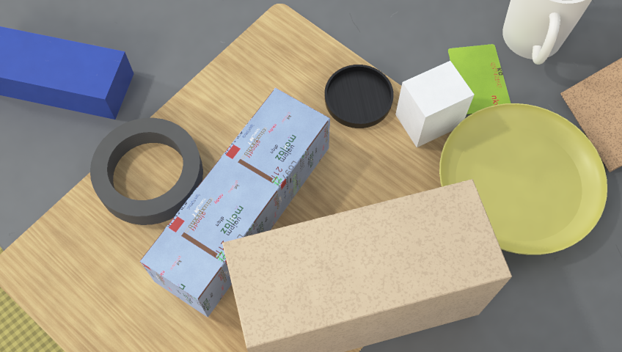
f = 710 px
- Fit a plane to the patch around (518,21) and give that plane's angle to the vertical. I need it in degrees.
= 4
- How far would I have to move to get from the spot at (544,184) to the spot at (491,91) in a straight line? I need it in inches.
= 4.8
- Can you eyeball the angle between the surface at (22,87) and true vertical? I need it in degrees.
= 0
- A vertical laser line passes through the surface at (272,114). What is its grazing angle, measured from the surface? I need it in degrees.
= 90
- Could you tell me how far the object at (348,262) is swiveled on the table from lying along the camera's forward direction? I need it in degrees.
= 75
